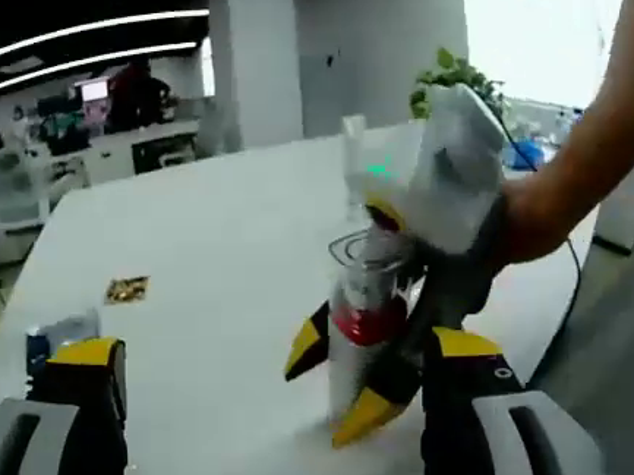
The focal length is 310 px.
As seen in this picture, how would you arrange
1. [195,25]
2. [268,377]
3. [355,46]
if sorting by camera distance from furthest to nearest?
1. [195,25]
2. [355,46]
3. [268,377]

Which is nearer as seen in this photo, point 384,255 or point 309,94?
point 384,255

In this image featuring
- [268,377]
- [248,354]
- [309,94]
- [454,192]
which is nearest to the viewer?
[454,192]

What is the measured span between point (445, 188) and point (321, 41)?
378.6cm

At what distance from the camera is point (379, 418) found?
0.476ft

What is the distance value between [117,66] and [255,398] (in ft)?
18.998

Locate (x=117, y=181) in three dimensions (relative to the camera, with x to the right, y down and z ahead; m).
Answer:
(-0.694, -0.182, 0.916)

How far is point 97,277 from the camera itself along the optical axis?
15.83 inches

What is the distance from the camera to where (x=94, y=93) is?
3527mm

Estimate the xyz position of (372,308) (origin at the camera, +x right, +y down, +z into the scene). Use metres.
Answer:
(0.029, 0.037, 0.158)

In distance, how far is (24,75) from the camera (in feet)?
9.531

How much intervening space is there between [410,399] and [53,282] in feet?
1.761

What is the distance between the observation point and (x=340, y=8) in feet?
9.022

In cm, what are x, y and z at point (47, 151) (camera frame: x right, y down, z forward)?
(-254.5, -73.6, 204.9)

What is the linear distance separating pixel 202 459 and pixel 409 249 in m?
0.216

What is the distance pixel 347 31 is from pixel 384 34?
516 mm

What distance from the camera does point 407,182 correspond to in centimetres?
13.4

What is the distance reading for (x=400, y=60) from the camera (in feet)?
8.267

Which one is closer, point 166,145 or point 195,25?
point 166,145

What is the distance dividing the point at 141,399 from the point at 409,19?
10.171ft

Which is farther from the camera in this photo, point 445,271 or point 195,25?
point 195,25

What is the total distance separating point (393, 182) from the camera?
5.45 inches

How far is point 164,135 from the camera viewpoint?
2.202 metres
